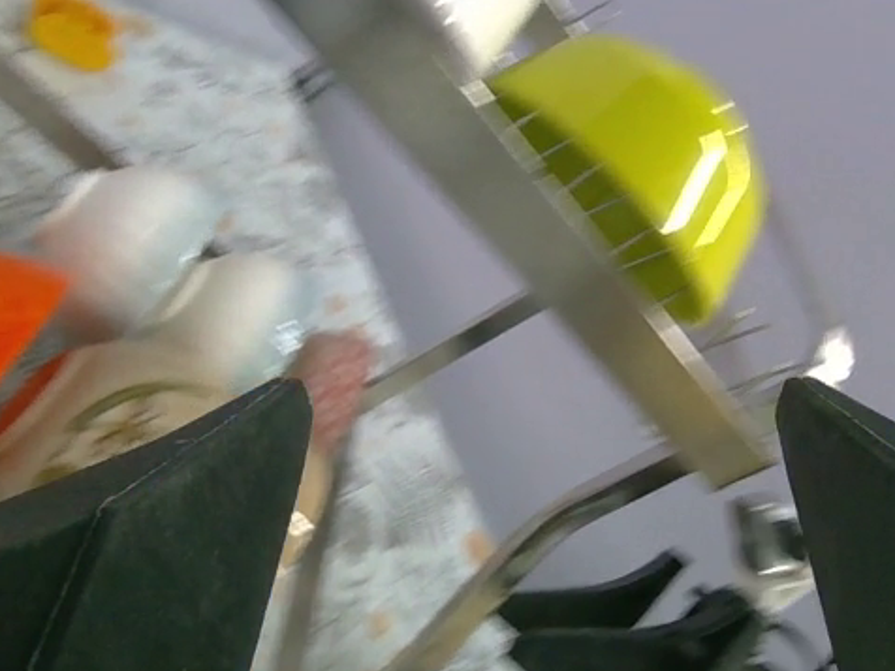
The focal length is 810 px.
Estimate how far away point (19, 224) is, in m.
0.53
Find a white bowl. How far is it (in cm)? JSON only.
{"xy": [130, 226], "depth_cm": 42.9}
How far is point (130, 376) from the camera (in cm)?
36.9
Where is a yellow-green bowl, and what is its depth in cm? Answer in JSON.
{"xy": [634, 128], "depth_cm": 23.2}
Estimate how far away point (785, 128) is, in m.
0.77
